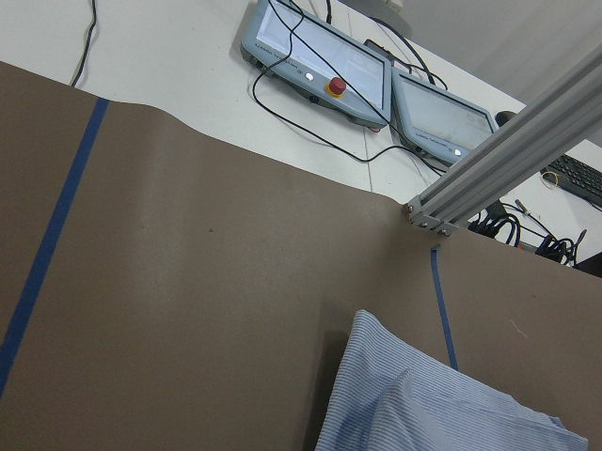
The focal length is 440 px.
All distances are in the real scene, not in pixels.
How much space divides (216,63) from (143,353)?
52.0 centimetres

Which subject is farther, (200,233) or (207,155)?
(207,155)

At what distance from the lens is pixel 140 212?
376 millimetres

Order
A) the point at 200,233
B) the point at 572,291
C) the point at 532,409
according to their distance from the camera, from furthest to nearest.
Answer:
the point at 572,291, the point at 532,409, the point at 200,233

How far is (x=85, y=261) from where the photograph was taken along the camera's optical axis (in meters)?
0.331

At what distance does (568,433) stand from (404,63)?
82.5 centimetres

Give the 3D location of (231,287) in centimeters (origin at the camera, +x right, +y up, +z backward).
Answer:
(-6.1, -5.2, -38.2)

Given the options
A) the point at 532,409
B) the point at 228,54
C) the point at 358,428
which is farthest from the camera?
the point at 228,54

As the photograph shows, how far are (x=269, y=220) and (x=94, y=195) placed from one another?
0.530 ft

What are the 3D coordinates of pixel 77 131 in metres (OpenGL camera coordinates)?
(-0.198, 0.086, -0.387)

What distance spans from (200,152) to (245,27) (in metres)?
0.448

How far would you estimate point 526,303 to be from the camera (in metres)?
0.589

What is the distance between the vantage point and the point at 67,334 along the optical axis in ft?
0.985

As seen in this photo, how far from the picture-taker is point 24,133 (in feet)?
1.182

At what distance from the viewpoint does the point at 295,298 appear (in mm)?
409

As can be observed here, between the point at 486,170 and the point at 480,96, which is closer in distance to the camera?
the point at 486,170

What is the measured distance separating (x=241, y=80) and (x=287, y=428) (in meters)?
0.546

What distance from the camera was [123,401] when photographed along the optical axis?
296 millimetres

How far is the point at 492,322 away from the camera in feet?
1.747

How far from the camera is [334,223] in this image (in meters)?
0.486

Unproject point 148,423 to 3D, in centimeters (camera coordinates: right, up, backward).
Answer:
(-10.4, -13.3, -29.6)

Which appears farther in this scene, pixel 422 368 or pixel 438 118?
pixel 438 118

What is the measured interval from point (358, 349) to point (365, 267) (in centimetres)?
11.1
